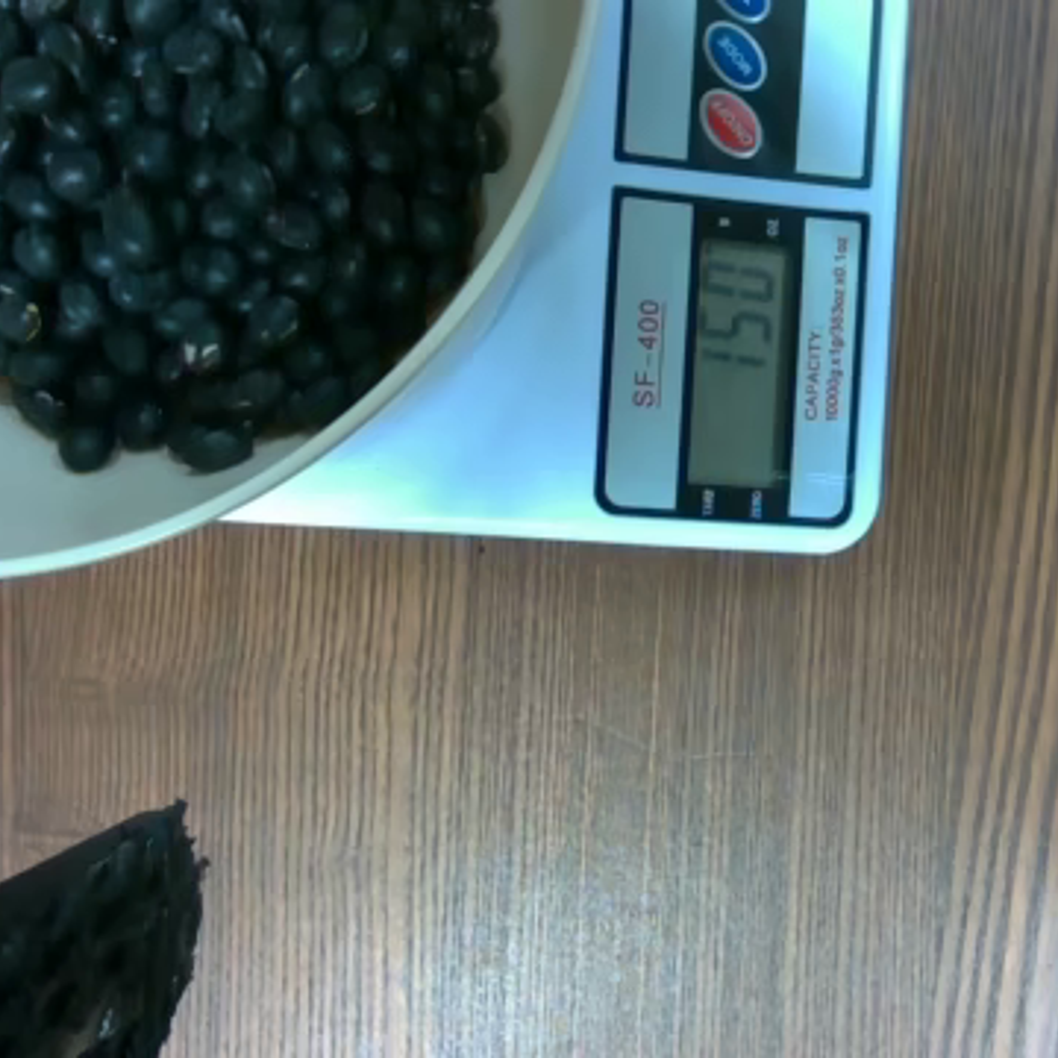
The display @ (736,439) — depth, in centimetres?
20.2 cm
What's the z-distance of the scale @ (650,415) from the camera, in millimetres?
199 mm
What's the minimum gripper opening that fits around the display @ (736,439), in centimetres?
1.9 cm
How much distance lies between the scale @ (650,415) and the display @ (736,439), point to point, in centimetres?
1.9 cm
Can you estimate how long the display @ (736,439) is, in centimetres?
5.1 cm
